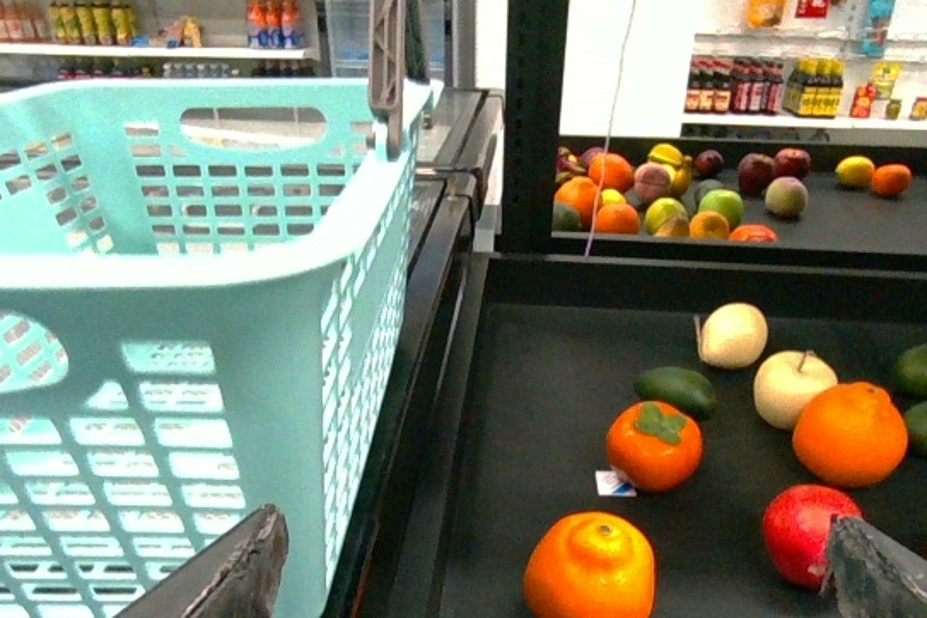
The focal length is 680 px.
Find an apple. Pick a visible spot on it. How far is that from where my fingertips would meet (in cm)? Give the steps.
Where the fingertips would meet: pixel (553, 533), depth ≈ 10.2 cm
Apple: pixel (792, 378), depth ≈ 72.5 cm
Forward = object depth − fingertip depth = 72.5 − 10.2 = 62.3 cm
Right of the fingertips ≈ 31.0 cm
Down from the fingertips ≈ -3.4 cm
Straight-line distance = √(forward² + right² + down²) = √(62.3² + 31.0² + (-3.4)²) = 69.7 cm
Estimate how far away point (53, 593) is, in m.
0.257
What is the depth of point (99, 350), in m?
0.194
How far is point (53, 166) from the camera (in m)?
0.439
